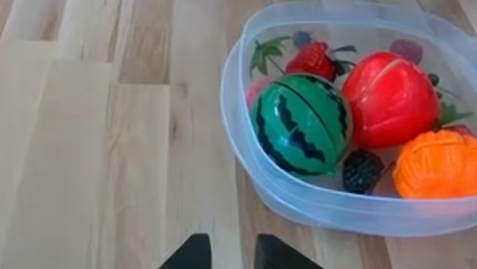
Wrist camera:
would the round red toy tomato be more than 3 cm across
Yes or no?
Yes

i wonder if the watermelon is wider than 2 cm
Yes or no?
Yes

What's the distance to the watermelon from the camera position?
It's about 24 cm away.

